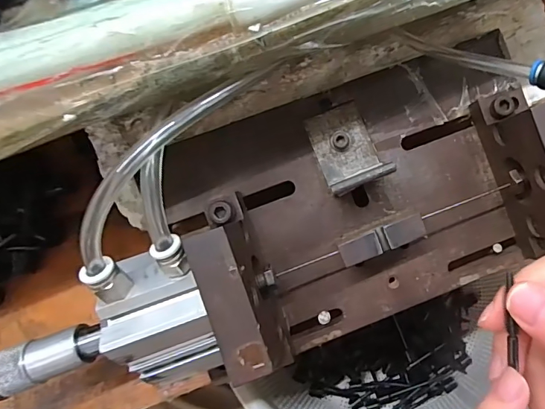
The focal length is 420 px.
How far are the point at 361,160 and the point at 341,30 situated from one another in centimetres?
8.7

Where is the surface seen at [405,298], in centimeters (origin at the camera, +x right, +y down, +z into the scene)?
(8.5, 5.9, 25.7)

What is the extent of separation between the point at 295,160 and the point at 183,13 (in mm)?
113

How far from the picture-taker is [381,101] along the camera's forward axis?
256mm

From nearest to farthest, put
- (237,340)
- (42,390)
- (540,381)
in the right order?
(540,381) < (237,340) < (42,390)

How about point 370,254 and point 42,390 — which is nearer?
point 370,254

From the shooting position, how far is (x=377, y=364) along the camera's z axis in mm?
507

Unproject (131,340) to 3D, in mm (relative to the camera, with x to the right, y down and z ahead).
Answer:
(-61, 62, 214)

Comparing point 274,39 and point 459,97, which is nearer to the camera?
point 274,39

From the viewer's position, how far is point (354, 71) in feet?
0.897

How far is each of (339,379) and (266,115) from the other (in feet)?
1.304

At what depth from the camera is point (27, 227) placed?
33.2cm

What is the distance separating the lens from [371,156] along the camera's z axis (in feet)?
0.826

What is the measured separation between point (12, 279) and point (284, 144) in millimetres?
212

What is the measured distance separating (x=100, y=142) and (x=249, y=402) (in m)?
0.298

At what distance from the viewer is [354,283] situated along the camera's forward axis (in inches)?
10.26

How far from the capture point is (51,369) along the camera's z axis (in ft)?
0.807

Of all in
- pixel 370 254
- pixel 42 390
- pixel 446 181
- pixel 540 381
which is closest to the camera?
pixel 540 381

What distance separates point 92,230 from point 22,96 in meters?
0.060

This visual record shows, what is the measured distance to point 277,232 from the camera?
26.6 cm

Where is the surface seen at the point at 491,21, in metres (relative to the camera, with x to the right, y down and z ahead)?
(0.150, -0.126, 0.259)

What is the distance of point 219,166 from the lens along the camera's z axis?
26.9cm

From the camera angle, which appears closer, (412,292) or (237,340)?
(237,340)
